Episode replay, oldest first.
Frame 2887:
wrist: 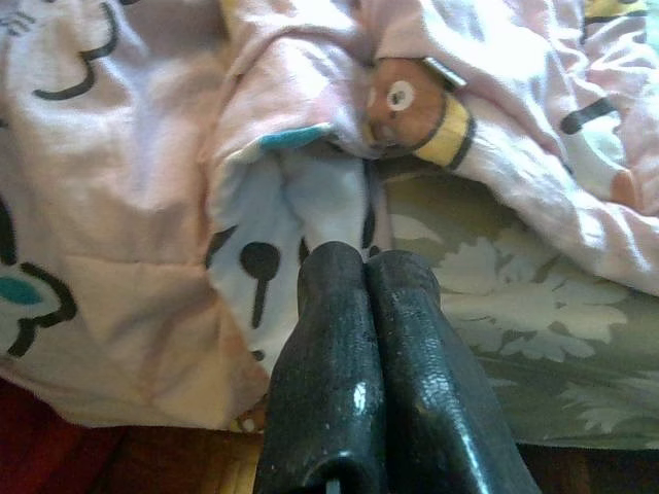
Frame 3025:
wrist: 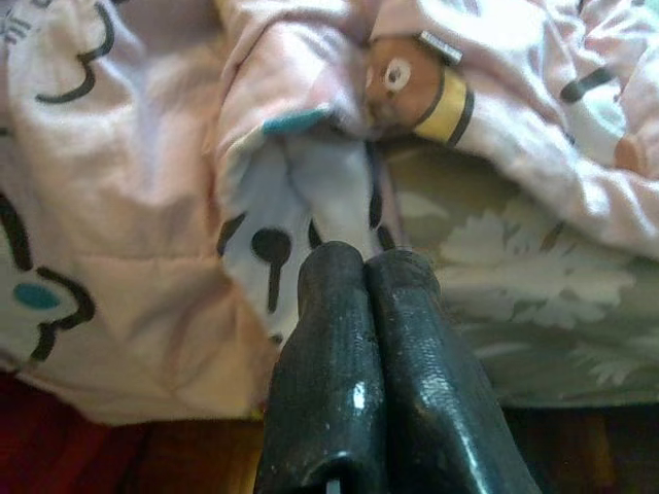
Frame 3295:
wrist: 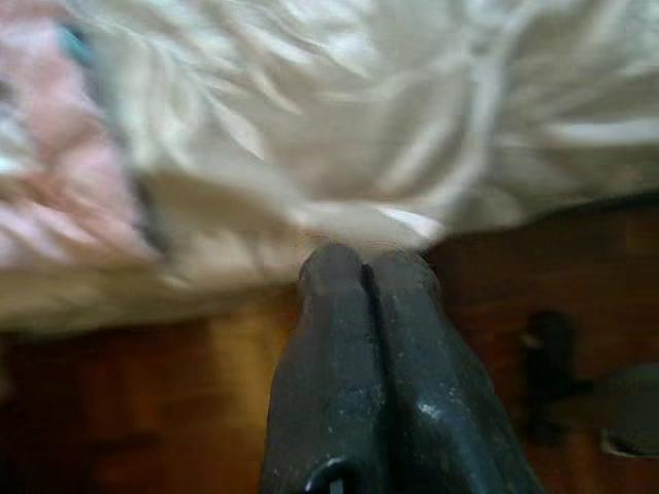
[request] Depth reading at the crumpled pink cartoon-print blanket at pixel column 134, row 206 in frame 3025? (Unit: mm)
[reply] 204mm
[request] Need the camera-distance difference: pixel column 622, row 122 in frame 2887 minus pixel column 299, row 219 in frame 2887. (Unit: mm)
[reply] 50mm
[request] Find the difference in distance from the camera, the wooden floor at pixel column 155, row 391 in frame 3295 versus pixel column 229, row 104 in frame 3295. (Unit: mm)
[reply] 609mm
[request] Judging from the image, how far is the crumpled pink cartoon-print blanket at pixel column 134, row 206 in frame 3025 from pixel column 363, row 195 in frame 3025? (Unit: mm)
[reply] 112mm
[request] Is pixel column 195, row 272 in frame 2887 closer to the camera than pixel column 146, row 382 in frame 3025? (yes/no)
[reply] yes
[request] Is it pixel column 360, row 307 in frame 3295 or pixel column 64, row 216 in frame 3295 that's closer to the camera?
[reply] pixel column 360, row 307 in frame 3295
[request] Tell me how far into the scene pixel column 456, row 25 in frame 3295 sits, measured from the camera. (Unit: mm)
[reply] 246mm
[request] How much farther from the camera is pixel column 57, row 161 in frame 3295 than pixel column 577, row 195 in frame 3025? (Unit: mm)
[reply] 37mm
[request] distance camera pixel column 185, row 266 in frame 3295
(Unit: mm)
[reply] 269mm
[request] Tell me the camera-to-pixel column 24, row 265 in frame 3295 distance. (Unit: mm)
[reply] 247mm
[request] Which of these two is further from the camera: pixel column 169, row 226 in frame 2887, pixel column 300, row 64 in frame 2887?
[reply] pixel column 169, row 226 in frame 2887
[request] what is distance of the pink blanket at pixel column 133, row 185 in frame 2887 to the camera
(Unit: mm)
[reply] 200mm
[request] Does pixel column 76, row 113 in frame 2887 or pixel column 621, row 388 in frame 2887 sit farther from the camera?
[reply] pixel column 621, row 388 in frame 2887
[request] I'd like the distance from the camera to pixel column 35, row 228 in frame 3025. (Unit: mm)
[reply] 241mm
